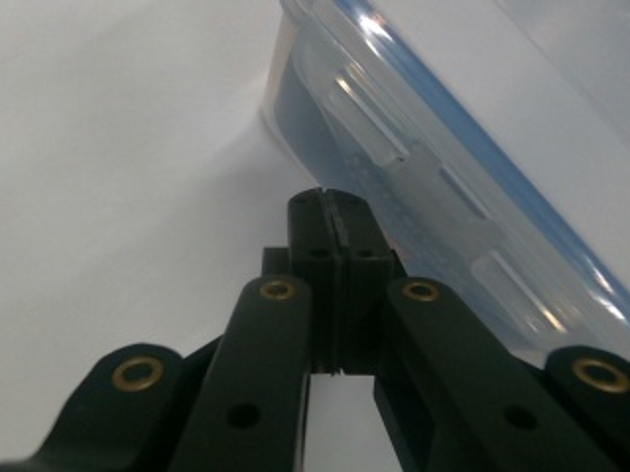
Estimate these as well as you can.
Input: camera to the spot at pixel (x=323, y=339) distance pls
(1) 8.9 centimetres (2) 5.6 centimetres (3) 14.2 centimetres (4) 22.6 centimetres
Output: 1
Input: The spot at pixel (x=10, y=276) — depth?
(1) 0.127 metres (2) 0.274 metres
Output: 1
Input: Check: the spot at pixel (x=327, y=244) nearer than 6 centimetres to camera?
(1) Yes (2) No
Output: 2
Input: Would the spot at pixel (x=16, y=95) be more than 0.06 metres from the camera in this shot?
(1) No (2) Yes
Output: 2
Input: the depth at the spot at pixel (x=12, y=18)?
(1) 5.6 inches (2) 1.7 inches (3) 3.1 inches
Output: 1
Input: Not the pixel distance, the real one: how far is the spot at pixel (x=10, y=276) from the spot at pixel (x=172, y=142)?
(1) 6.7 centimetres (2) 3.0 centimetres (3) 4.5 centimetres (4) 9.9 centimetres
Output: 1
